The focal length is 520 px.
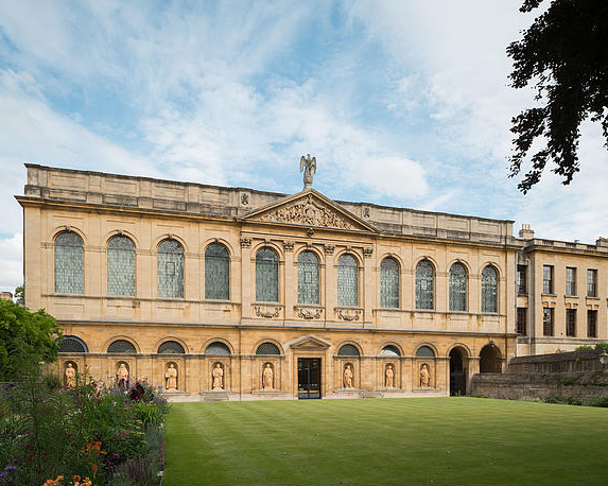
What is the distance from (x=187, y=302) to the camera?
1269 inches

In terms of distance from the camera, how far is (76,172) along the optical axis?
30.8m

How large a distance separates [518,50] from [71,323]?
87.2ft

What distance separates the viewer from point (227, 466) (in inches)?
449

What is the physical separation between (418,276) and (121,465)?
31.3 metres

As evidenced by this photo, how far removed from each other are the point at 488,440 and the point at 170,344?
2153 centimetres

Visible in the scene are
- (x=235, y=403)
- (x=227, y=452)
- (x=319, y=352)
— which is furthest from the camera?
(x=319, y=352)

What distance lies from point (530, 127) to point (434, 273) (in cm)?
2753

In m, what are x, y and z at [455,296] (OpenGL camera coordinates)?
(11.45, -4.05, -39.51)

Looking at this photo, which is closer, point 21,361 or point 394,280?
point 21,361

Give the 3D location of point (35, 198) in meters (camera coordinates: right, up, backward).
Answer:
(-14.98, 2.46, -29.32)

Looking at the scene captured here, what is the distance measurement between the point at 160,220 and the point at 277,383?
12.6 m

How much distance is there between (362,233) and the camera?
36.7 metres

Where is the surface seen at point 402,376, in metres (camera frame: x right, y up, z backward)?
(6.98, -9.42, -37.00)

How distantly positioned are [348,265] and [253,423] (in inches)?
752

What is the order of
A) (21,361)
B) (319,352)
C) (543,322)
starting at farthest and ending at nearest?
(543,322) > (319,352) > (21,361)

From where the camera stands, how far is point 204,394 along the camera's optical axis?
31591 mm

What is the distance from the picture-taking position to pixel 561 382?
96.7 ft

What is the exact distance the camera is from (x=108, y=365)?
29.9 metres

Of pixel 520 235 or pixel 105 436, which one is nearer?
pixel 105 436

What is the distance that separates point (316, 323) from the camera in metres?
35.1

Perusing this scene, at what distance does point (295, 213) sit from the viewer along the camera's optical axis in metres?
35.2

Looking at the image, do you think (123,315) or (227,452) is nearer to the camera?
(227,452)
